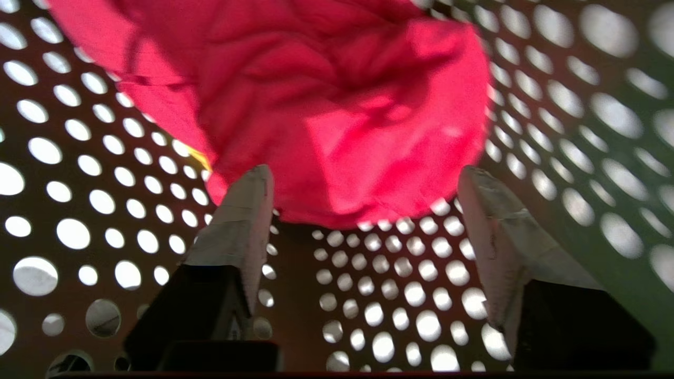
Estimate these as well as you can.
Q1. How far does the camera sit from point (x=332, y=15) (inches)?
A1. Somewhere near 9.8 inches.

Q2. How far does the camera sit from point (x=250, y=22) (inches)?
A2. Somewhere near 9.8 inches.

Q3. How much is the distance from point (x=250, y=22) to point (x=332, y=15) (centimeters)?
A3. Approximately 6.1 centimeters.

